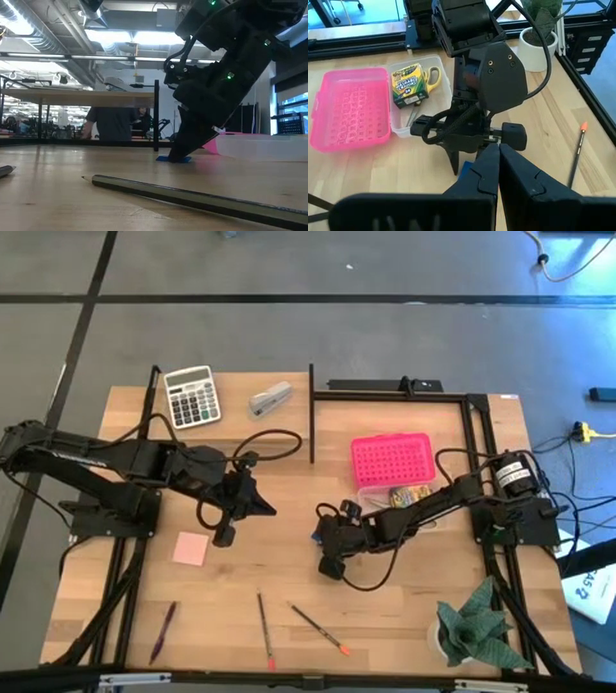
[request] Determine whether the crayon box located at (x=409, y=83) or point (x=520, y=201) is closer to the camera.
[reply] Point (x=520, y=201).
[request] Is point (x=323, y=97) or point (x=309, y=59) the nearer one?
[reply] Point (x=323, y=97).
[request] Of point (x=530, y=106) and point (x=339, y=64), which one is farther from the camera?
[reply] Point (x=339, y=64).
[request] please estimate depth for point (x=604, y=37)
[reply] About 66.1cm.
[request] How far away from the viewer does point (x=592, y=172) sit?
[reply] About 35.8cm.
